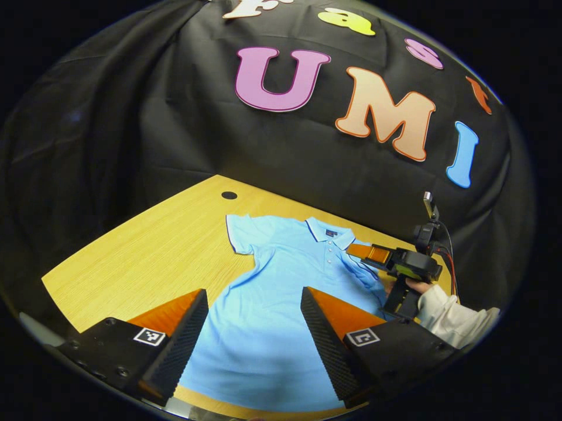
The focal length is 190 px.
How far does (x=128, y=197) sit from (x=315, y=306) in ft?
2.955

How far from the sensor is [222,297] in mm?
267

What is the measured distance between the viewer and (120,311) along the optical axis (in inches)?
6.53

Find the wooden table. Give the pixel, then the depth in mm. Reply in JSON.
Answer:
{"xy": [146, 262], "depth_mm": 273}

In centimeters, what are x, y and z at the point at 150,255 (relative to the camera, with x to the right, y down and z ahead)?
(-25.2, 10.1, 29.2)

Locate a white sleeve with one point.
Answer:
(445, 316)

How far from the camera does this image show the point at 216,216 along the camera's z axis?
1.564 feet

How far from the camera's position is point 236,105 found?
0.538 m

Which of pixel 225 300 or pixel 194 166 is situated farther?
pixel 194 166

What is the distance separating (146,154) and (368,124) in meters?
0.869

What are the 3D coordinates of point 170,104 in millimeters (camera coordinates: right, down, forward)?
(-420, -490, 532)

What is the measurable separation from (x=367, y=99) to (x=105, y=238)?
824 millimetres

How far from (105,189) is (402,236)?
1199 millimetres

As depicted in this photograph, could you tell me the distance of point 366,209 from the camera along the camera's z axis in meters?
0.619

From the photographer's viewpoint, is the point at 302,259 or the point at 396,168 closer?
the point at 302,259

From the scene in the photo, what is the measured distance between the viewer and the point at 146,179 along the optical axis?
0.689 m

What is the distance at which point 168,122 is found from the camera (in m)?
0.566

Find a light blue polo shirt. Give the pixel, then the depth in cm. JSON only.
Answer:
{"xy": [286, 293], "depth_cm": 31.1}

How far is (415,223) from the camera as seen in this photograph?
1.870 ft

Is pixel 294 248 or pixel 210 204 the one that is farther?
pixel 210 204
